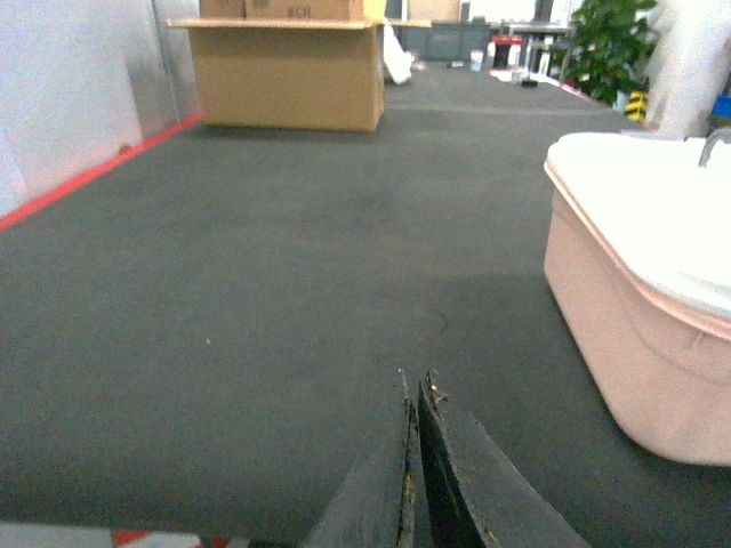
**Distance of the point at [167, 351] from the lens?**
439 mm

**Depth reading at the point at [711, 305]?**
239 mm

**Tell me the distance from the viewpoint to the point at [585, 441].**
353 mm

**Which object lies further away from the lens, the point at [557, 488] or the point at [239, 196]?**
the point at [239, 196]

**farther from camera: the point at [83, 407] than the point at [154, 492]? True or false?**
true

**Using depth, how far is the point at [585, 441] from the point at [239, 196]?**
646 mm

